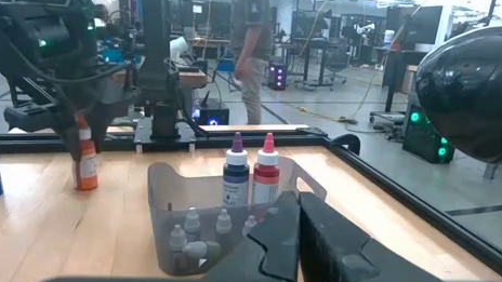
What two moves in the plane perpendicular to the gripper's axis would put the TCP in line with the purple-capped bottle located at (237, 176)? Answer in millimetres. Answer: 43 millimetres left, then 137 millimetres down
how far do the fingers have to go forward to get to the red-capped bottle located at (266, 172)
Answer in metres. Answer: 0.339 metres
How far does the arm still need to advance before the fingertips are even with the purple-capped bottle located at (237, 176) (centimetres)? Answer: 33.6 centimetres
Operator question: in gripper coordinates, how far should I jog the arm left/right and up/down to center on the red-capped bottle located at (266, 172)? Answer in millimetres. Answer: 4 millimetres left, then 132 millimetres down
